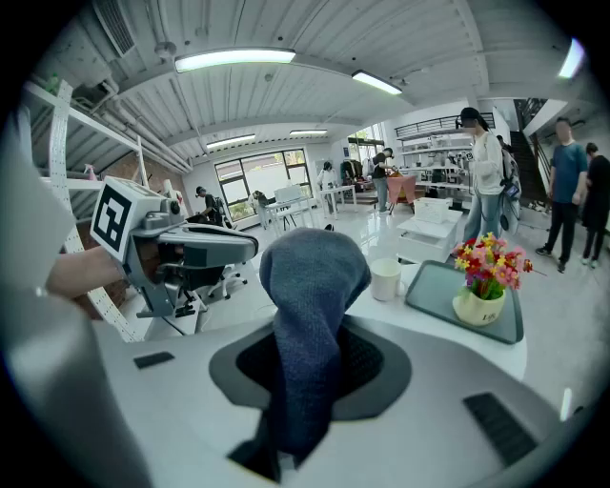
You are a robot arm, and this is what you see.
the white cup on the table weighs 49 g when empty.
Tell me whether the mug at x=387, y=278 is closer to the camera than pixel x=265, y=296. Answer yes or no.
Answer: Yes
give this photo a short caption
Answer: gripper view of a busy white workshop
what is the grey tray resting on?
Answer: a white table
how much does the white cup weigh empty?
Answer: 49 g
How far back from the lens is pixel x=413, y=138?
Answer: 2.62 m
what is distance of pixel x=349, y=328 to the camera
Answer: 0.08 m
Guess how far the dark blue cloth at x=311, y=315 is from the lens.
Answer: 0.07 m
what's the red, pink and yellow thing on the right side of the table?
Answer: a bunch of flowers in a pot
